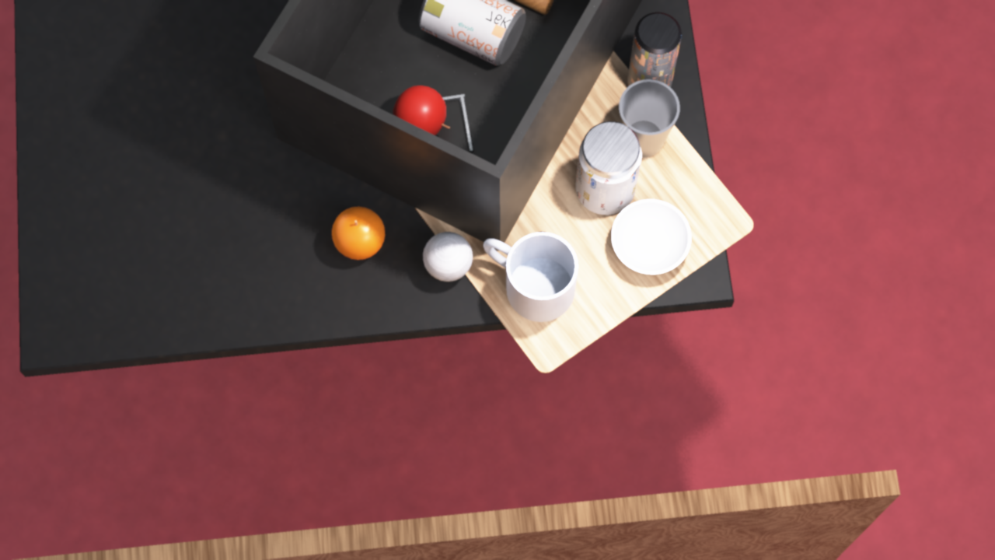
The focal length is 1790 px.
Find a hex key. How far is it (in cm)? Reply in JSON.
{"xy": [464, 117], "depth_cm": 212.3}
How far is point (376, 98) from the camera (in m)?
2.138
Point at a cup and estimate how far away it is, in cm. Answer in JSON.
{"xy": [649, 113], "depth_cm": 210.9}
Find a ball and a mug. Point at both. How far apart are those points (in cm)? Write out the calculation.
Ball: pixel (448, 256), depth ≈ 201.6 cm
Mug: pixel (538, 274), depth ≈ 206.3 cm
Difference in the image plane ≈ 10.5 cm
Depth difference = 206.3 - 201.6 = 4.7 cm
Distance = √(difference in the image plane² + depth difference²) = √(10.5² + 4.7²) = 11.5 cm
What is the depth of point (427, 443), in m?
2.713
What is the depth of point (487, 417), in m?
2.726
